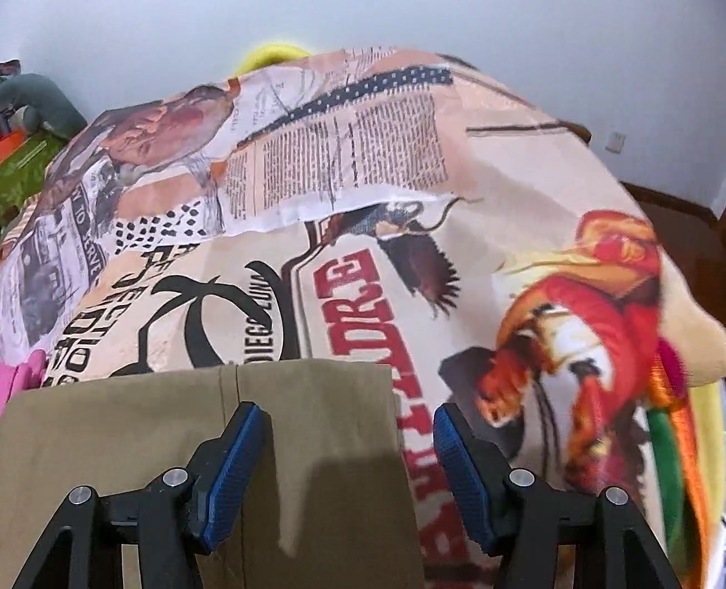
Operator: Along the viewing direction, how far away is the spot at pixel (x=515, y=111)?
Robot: 247 mm
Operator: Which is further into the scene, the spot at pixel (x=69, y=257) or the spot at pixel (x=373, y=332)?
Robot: the spot at pixel (x=69, y=257)
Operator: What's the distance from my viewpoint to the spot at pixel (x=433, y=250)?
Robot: 210 mm
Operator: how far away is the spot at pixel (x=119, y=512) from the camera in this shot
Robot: 53 mm
